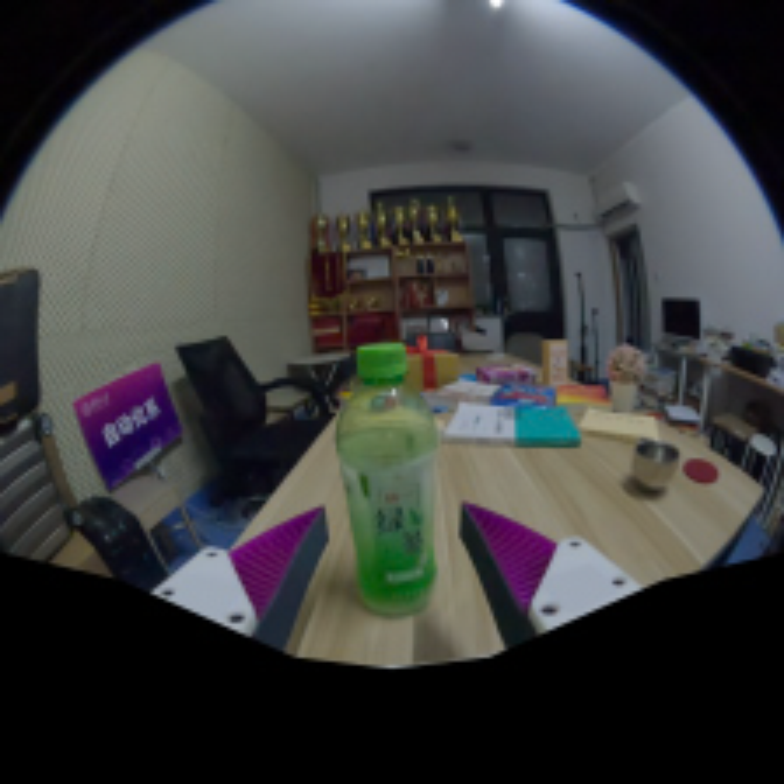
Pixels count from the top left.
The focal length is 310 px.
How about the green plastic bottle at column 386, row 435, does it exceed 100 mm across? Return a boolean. false
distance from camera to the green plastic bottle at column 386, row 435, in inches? 6.4 in
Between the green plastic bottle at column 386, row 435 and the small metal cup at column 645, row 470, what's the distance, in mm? 361 mm
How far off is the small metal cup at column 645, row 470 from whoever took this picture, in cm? 28.1 cm
